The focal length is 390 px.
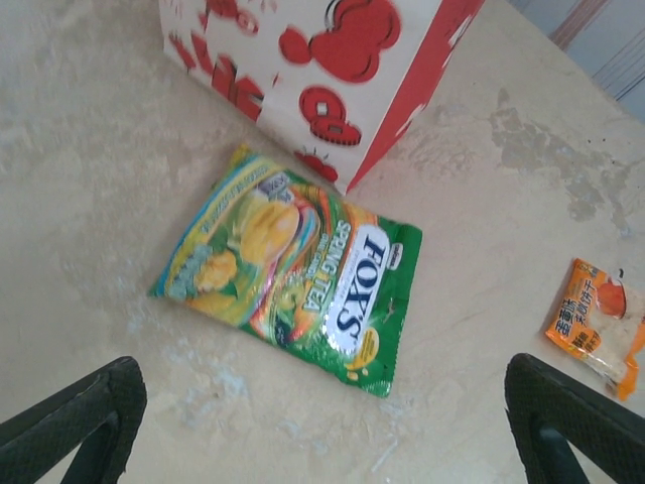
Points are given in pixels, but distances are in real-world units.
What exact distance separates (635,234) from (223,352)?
417 mm

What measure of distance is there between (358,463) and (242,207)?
0.593 ft

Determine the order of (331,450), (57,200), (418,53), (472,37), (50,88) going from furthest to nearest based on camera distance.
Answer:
(472,37) → (50,88) → (57,200) → (331,450) → (418,53)

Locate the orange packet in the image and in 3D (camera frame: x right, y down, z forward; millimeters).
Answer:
(595, 323), at (229, 69, 322)

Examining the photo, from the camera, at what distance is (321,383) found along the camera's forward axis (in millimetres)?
259

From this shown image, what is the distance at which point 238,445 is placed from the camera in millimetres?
232

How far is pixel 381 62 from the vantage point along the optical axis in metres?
0.223

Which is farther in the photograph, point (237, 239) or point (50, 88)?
point (50, 88)

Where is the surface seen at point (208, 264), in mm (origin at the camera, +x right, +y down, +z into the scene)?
(-70, 16, 249)

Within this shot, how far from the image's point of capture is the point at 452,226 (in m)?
0.343

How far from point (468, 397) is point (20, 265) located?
12.30 inches

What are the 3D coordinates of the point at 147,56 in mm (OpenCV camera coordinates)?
(-151, -161, 344)

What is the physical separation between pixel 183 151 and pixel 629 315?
390 mm

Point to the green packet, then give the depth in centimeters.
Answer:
(292, 267), 25.6 centimeters

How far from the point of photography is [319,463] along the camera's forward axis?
0.238m

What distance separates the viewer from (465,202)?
358mm

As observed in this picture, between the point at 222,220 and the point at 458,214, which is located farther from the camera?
the point at 458,214

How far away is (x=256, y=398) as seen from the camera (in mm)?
246

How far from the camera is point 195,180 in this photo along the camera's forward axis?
302mm
